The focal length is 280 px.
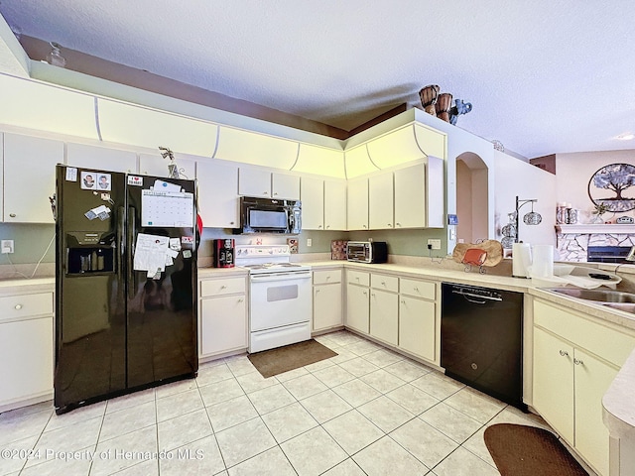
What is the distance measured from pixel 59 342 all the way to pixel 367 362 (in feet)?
8.33

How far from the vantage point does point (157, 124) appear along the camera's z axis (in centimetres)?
272

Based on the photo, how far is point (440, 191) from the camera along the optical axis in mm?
3158

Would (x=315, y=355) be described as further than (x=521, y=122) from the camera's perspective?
No

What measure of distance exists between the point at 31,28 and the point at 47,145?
0.98 metres

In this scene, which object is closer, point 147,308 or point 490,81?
point 147,308

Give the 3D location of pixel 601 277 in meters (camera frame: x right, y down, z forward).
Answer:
(2.00, 0.28, 1.98)

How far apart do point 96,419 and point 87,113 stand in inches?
95.3

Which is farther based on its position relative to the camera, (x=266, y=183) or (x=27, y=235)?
(x=266, y=183)

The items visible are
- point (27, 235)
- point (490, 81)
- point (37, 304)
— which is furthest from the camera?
point (490, 81)

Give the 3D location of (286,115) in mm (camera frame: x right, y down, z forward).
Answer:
(-438, -1718, 3941)

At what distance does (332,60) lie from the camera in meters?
2.76

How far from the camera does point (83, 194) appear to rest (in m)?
2.06

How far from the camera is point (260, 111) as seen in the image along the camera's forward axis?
3.71 m

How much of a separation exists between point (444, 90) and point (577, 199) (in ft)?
15.6

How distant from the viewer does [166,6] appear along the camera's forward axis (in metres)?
2.11

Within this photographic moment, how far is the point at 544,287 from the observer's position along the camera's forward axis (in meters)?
2.00

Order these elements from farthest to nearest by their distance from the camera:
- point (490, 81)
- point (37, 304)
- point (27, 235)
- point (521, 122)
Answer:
point (521, 122)
point (490, 81)
point (27, 235)
point (37, 304)

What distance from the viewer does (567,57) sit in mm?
2693

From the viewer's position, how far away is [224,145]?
312 cm

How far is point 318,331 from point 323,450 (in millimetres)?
1860

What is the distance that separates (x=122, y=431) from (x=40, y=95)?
8.51 feet

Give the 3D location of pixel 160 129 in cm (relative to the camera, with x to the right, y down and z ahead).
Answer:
(-154, -106, 275)
